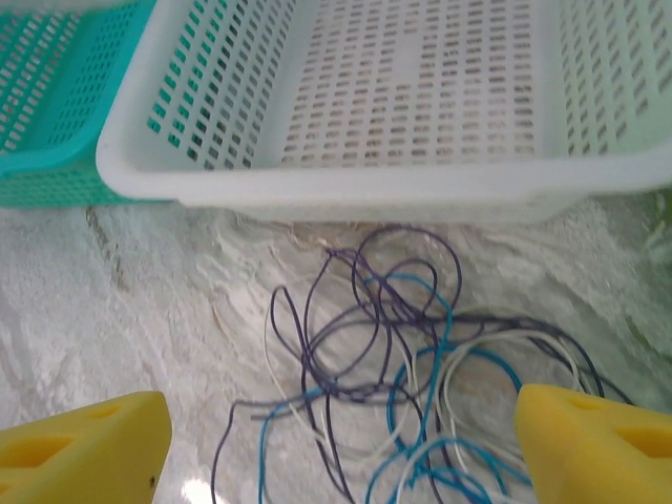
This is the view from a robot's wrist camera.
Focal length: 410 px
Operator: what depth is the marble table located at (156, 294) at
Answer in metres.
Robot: ~0.291 m
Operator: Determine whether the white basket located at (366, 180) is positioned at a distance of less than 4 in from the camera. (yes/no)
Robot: no
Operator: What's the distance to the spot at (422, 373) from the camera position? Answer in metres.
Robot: ~0.219 m
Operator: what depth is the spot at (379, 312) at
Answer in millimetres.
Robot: ~239 mm
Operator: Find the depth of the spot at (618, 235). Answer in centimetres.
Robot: ~21.8 cm
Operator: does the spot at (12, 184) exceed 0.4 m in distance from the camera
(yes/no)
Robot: no
